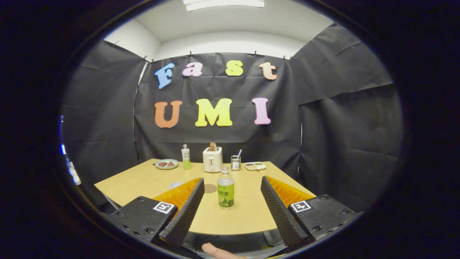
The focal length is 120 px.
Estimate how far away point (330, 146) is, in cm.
68.3
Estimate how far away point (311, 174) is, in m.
0.846
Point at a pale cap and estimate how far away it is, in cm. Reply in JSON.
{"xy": [225, 169], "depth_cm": 36.5}
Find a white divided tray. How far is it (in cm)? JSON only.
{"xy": [254, 166], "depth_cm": 83.3}
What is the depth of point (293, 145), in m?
1.034
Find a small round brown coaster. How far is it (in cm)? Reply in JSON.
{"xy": [210, 188], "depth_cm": 51.7}
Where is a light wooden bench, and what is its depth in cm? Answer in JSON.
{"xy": [247, 216], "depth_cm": 29.6}
